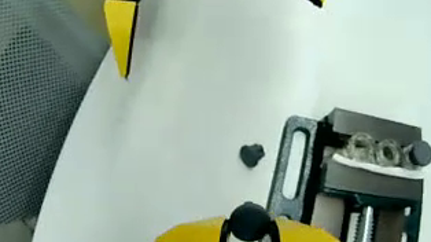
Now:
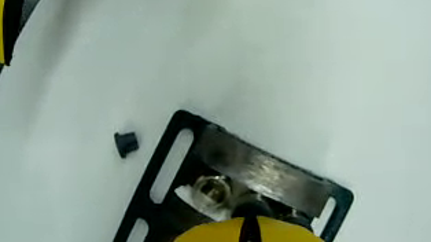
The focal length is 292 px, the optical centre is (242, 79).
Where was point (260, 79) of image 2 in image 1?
[337, 84]
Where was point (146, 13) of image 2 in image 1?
[233, 50]
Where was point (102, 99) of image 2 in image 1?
[215, 123]
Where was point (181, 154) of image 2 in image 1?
[300, 151]
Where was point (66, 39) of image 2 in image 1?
[157, 79]
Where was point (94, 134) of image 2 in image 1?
[215, 154]
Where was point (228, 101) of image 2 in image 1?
[321, 103]
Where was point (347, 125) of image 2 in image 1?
[400, 103]
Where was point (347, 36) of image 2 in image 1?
[378, 47]
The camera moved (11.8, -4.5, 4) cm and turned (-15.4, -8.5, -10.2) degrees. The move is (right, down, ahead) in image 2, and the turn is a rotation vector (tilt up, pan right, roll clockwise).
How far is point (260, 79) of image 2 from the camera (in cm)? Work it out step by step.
In image 1: (337, 84)
Lens distortion: small
With the camera's turn undone = (337, 84) rotated by (15.4, 8.5, 10.2) degrees = (396, 25)
Shift in x = 396 - 260 = 136 px
Pixels from centre = 396 - 242 = 154 px
Depth = (focal length * move right - pixels from centre * move ahead) / shift = (292 * 11.8 - 154 * 4) / 136 = (3445.6 - 616) / 136 = 2829.6 / 136 = 20.8 cm
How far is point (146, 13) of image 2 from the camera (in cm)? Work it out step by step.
In image 1: (233, 50)
Lens distortion: too large to triangulate
Depth by eye: about 21.7 cm
